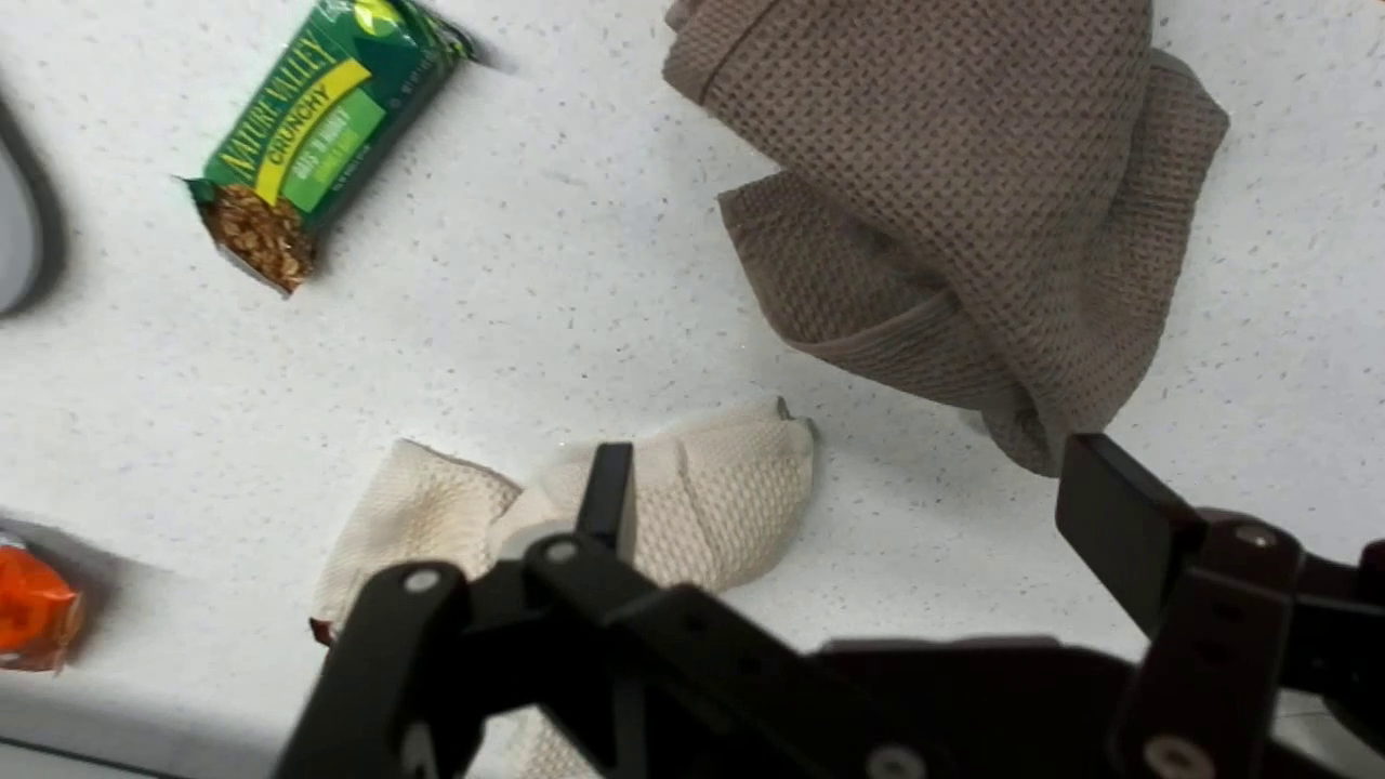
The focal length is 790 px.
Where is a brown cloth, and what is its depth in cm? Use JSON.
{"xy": [992, 142], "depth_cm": 23.5}
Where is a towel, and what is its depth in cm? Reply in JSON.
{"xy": [723, 469], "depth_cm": 34.4}
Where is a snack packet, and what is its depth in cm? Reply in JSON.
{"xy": [372, 55], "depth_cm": 26.8}
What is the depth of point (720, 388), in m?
0.357
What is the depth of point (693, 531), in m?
0.327
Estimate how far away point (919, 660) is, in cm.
9.0
